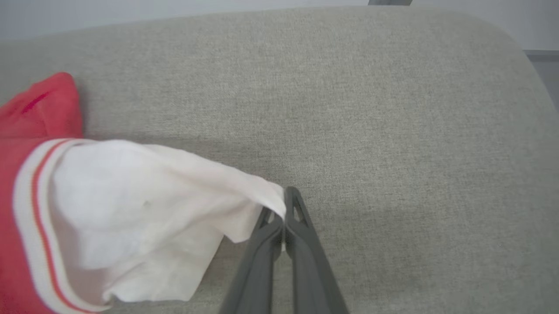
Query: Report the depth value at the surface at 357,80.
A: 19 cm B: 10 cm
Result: A
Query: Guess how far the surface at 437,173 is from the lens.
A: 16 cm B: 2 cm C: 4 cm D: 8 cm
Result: A
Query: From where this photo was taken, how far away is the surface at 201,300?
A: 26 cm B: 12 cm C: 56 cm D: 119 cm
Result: B
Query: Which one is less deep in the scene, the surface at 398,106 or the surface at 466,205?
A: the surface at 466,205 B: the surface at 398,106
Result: A
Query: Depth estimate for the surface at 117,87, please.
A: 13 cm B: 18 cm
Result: B
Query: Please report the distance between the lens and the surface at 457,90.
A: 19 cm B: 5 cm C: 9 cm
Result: A
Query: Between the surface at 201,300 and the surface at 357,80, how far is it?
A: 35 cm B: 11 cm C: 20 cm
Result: C
